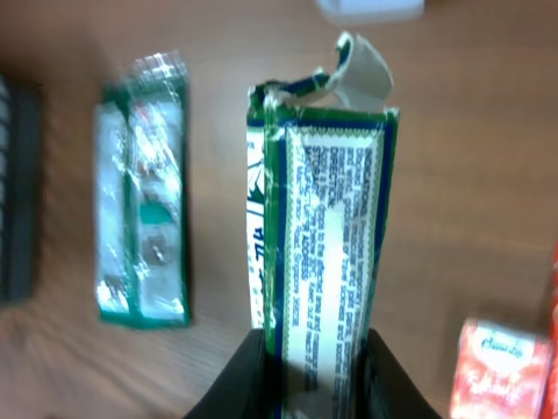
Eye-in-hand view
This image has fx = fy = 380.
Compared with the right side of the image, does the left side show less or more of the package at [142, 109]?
More
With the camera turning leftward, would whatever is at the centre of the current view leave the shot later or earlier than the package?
Earlier
